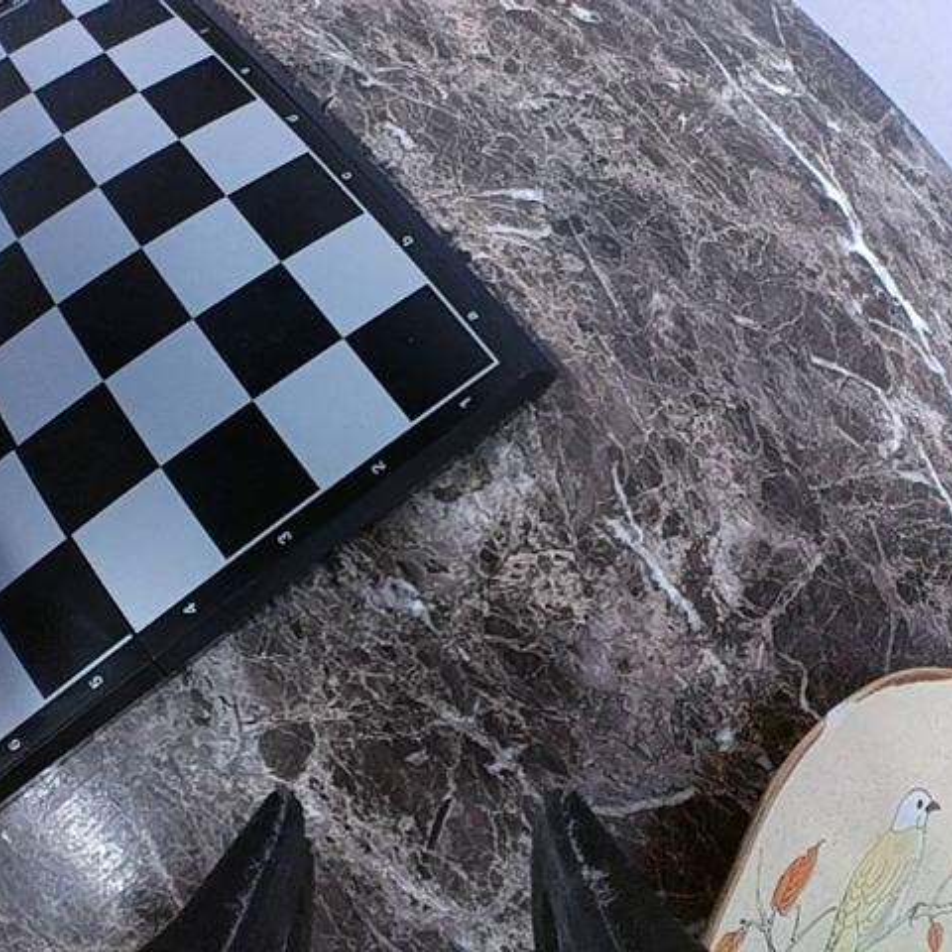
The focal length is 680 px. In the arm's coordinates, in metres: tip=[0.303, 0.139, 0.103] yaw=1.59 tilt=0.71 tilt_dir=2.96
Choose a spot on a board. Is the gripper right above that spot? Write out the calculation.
Board: at (135, 338)
Spot straight below the gripper: (368, 740)
Offset right in the picture ≈ -0.071 m
Offset up in the picture ≈ 0.111 m
Picture right, in the arm's axes = (cos(yaw), sin(yaw)) = (cos(1.59), sin(1.59)) = (-0.019, 1.000)
Picture up, in the arm's axes = (-sin(yaw), cos(yaw)) = (-1.000, -0.019)
Move = offset right * picture right + offset up * picture up = -0.071 * (-0.019, 1.000) + 0.111 * (-1.000, -0.019) = (-0.110, -0.073) m
New position = tip + move = (0.303, 0.139) + (-0.110, -0.073) = (0.193, 0.066) m
Length of the move = sqrt((-0.110)^2 + (-0.073)^2) = 0.132 m
Lined up (within 0.02 m)? 0.132 >= 0.02, so no
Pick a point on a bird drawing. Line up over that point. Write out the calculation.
Bird drawing: at (877, 891)
Spot straight below the gripper: (368, 740)
Offset right in the picture ≈ 0.186 m
Offset up in the picture ≈ -0.081 m
Picture right, in the arm's axes = (cos(yaw), sin(yaw)) = (cos(1.59), sin(1.59)) = (-0.019, 1.000)
Picture up, in the arm's axes = (-sin(yaw), cos(yaw)) = (-1.000, -0.019)
Move = offset right * picture right + offset up * picture up = 0.186 * (-0.019, 1.000) + (-0.081) * (-1.000, -0.019) = (0.077, 0.188) m
New position = tip + move = (0.303, 0.139) + (0.077, 0.188) = (0.380, 0.327) m
Length of the move = sqrt(0.077^2 + 0.188^2) = 0.203 m
Lined up before moving (within 0.02 m)? 0.203 >= 0.02, so no
